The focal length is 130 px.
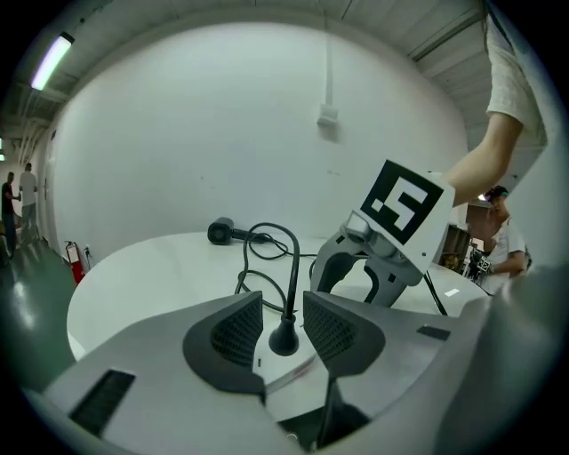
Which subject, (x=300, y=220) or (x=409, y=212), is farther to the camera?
(x=300, y=220)

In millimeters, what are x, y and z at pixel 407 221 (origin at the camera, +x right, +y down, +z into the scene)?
(81, -4, 70)

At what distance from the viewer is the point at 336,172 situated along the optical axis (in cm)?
56.1

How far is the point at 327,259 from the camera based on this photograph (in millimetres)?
172

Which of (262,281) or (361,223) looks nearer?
(361,223)

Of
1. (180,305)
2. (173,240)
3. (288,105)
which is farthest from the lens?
(288,105)

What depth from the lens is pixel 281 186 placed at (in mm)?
548

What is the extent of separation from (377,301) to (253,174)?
1.827ft

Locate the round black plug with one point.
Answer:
(284, 339)

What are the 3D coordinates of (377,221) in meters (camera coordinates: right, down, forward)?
(0.072, -0.004, 0.092)

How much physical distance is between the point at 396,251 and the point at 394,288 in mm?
39

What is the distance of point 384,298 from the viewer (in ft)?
0.344

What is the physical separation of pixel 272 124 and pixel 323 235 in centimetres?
54.7

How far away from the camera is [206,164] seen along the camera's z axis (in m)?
0.497

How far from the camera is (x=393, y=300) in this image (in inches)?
3.84

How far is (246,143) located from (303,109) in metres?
0.302

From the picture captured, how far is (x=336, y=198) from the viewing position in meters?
0.585

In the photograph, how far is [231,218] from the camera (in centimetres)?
55.3
